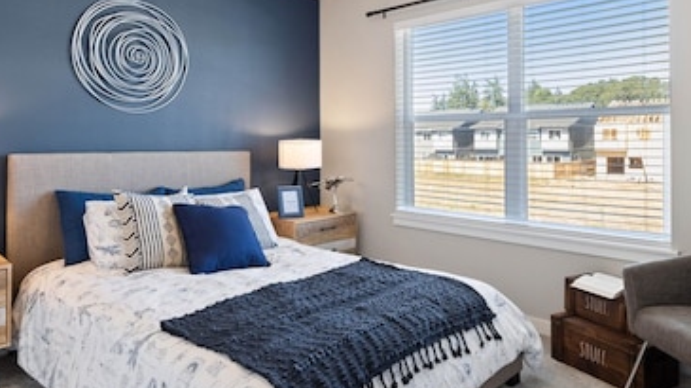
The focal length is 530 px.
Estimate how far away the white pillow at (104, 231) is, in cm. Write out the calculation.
Edges: (99, 200), (109, 269)
Real size ~ 38.0 cm
Size in pixels = sqrt((109 - 99)**2 + (269 - 200)**2) = 70 px
Distance = focal length * real size / size in pixels = 530 * 38.0 / 70 = 287.7 cm
